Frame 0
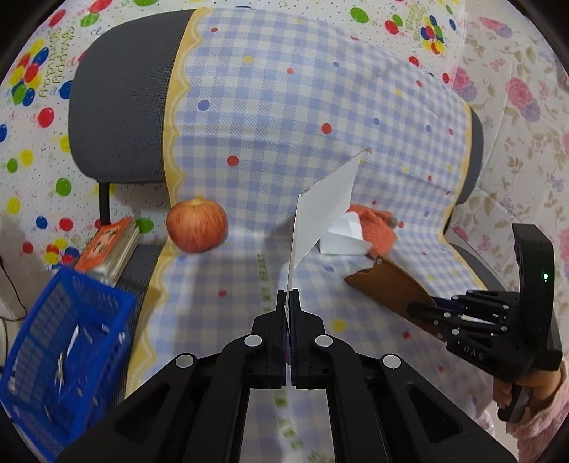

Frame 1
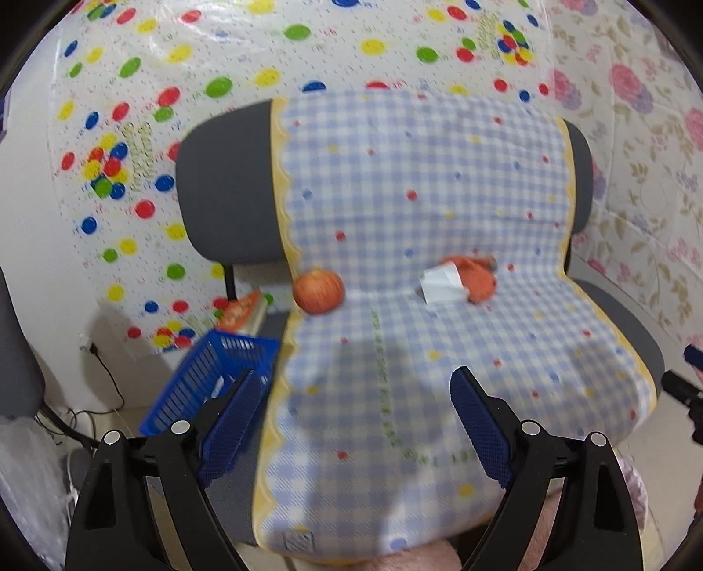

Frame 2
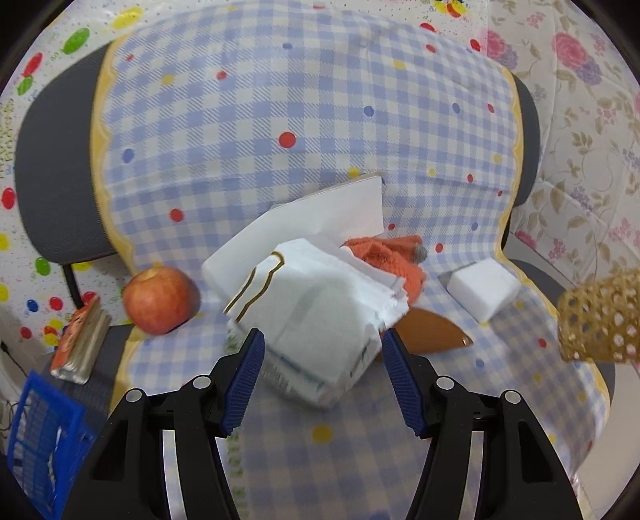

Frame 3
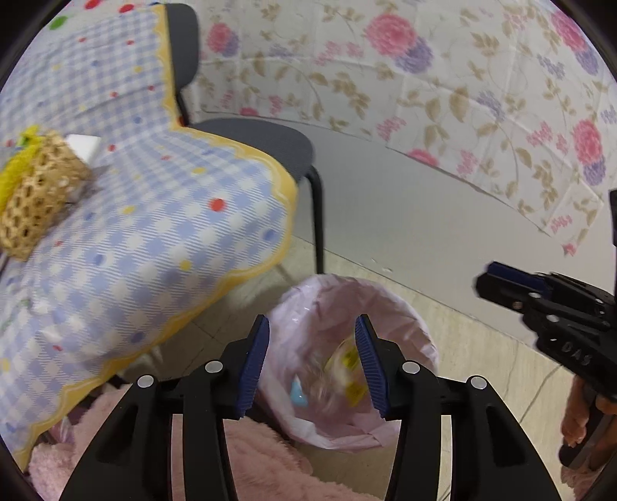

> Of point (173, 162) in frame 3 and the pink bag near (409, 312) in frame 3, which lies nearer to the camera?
Point (173, 162) in frame 3
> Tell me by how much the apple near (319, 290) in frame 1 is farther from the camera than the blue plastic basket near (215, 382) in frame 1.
98mm
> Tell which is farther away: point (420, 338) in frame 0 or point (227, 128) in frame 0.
Point (227, 128) in frame 0
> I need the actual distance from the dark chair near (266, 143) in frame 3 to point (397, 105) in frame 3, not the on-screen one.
328mm
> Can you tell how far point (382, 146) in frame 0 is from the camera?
299mm
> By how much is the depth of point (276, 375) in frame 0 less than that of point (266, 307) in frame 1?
390mm
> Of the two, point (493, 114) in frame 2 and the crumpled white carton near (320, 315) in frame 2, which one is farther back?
Point (493, 114) in frame 2
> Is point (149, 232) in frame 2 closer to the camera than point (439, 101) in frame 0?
Yes
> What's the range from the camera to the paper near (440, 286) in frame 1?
408mm
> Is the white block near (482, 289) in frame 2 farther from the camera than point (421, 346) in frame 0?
Yes
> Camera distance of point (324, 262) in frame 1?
453mm
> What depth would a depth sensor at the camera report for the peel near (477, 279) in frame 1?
405mm
